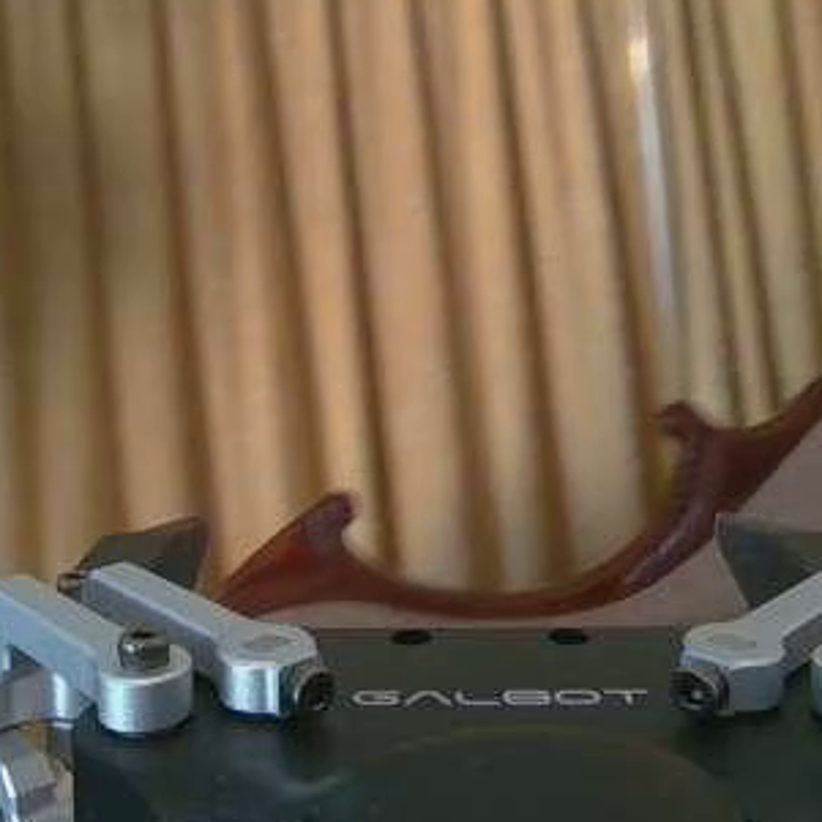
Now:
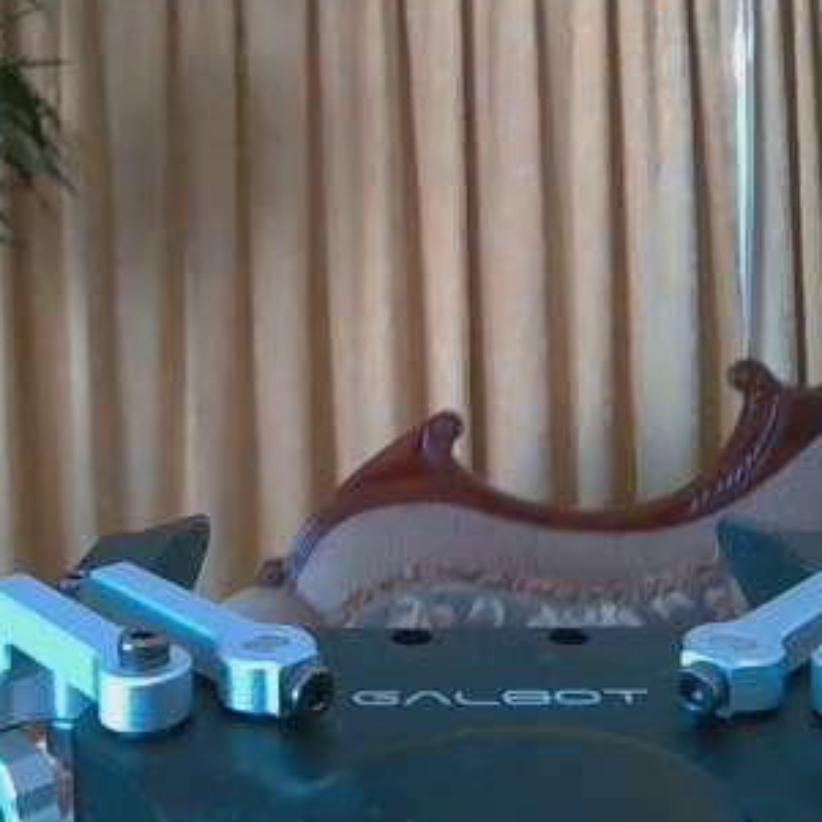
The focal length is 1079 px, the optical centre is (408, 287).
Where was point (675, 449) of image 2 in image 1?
[612, 505]
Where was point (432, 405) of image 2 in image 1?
[331, 479]
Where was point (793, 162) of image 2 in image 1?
[708, 173]
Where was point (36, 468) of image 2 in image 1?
out of view
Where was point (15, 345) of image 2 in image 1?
out of view
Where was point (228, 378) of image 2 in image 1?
[94, 464]
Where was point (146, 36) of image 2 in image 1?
out of view
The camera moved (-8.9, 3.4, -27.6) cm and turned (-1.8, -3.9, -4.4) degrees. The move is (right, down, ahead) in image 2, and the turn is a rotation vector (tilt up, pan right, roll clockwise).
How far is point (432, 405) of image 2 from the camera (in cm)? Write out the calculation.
Match in image 1: (331, 479)
Lens distortion: small
With the camera's turn undone = (331, 479) rotated by (1.8, 3.9, 4.4) degrees = (392, 440)
Disparity in x = 392 - 432 = -40 px
Pixels from centre = 392 - 408 = -16 px
Depth = (focal length * move right - pixels from centre * move ahead) / disparity = (1079 * (-8.9) - (-16) * (-27.6)) / (-40) = (-9603.1 - 441.6) / (-40) = -10044.7 / (-40) = 251.1 cm
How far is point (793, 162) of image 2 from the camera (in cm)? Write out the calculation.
Match in image 1: (708, 173)
Lens distortion: small
With the camera's turn undone = (708, 173) rotated by (1.8, 3.9, 4.4) degrees = (799, 163)
Disparity in x = 799 - 793 = 6 px, too small to triangulate
Depth ≈ 246.2 cm
